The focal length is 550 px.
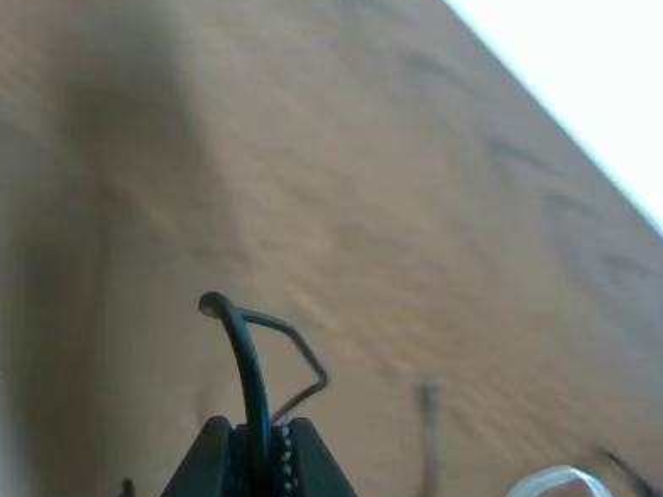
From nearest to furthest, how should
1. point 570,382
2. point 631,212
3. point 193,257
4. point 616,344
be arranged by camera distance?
point 193,257 < point 570,382 < point 616,344 < point 631,212

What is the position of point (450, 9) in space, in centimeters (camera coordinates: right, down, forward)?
(10.7, -22.0, 52.4)

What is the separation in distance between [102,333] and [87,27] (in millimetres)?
178

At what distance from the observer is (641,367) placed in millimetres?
614

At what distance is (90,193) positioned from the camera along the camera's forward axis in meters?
0.29

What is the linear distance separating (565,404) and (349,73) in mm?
351

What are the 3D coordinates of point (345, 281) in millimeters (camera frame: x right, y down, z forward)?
(9, 23, 392)

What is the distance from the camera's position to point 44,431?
257 millimetres

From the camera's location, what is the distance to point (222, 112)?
1.159ft

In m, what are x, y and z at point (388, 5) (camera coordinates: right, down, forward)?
(0.046, -0.204, 0.472)

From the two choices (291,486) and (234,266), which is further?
(234,266)

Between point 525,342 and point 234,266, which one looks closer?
point 234,266

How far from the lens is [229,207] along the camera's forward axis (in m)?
0.34

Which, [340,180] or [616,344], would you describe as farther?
[616,344]

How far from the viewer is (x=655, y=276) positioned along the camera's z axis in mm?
664

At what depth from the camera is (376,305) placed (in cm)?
40.5

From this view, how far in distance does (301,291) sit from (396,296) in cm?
8.6

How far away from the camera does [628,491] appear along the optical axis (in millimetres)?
559

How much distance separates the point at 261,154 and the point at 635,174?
1.507 ft

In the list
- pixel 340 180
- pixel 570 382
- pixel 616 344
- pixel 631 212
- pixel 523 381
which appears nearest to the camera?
pixel 340 180

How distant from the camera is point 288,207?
0.37 m

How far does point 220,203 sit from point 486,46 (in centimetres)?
34.1

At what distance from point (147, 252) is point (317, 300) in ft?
0.40
